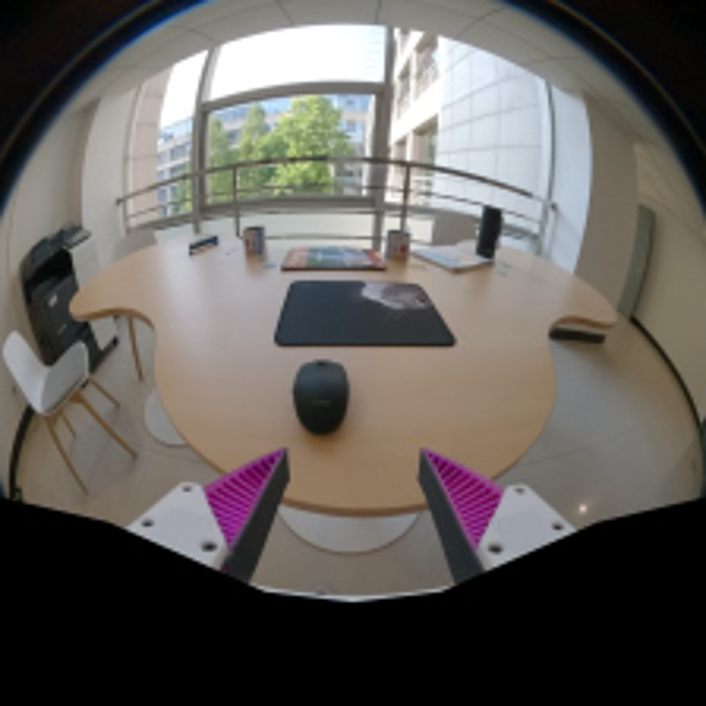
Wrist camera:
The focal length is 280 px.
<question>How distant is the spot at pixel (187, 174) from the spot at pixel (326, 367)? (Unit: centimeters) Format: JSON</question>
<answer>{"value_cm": 235.7}</answer>
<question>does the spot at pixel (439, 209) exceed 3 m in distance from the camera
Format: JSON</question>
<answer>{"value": false}</answer>
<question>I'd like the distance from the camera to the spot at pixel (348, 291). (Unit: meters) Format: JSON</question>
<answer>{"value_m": 0.572}</answer>
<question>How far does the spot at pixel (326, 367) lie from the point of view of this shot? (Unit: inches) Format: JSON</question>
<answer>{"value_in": 13.0}</answer>
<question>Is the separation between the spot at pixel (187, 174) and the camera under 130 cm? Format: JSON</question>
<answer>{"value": false}</answer>
